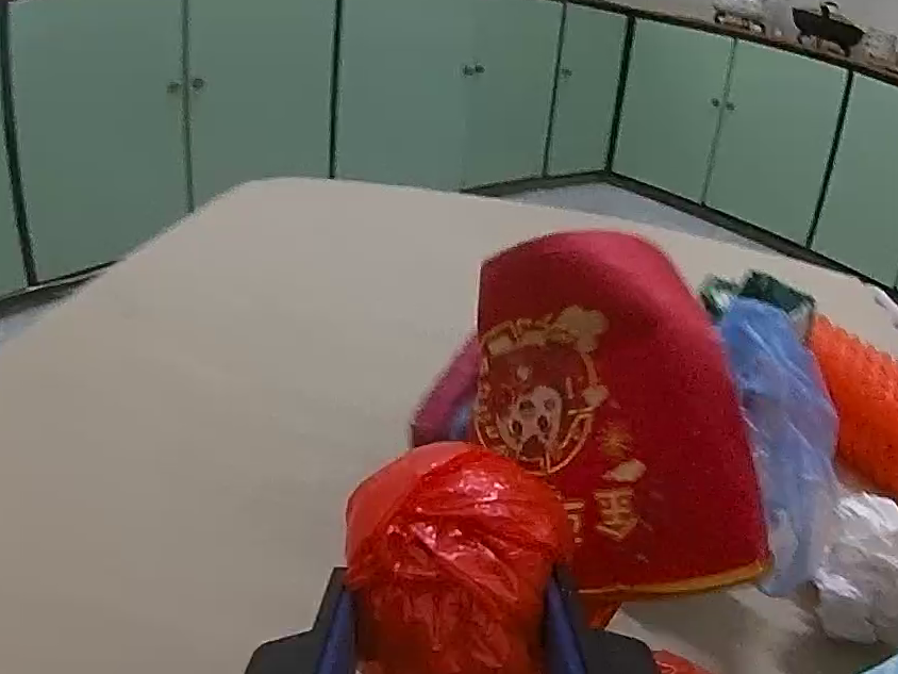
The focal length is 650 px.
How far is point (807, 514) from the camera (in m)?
0.150
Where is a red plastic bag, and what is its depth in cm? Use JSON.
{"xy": [458, 538], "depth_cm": 10.9}
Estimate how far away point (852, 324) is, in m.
0.368
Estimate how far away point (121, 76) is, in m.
1.196
